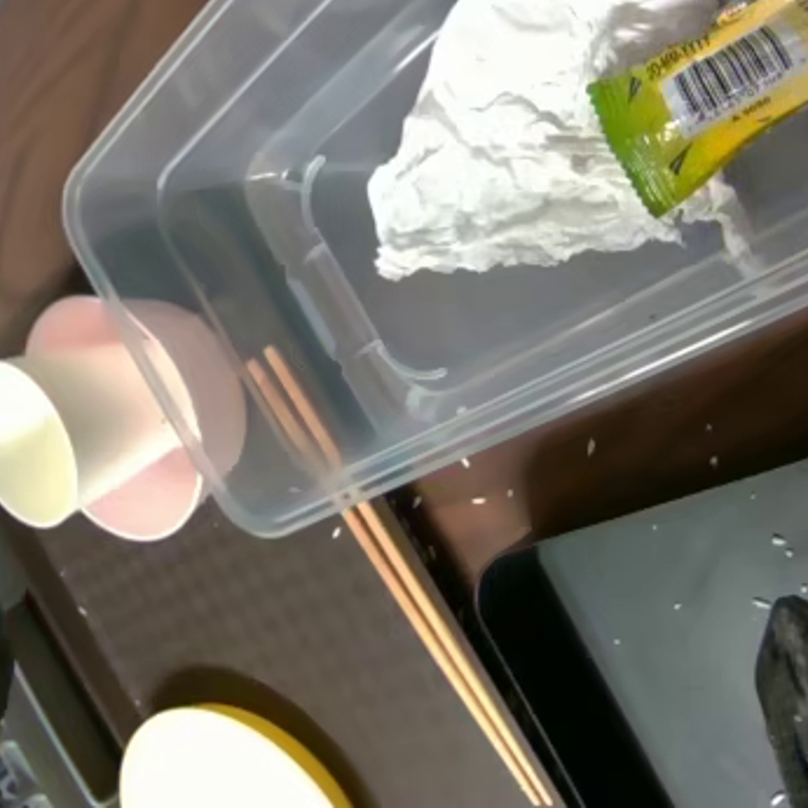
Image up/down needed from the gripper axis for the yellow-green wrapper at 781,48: up
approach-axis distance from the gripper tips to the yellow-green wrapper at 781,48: 132 mm
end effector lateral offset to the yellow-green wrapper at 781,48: right 99 mm
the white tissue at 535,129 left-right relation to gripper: right
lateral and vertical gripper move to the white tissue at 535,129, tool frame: right 49 mm, up 44 mm
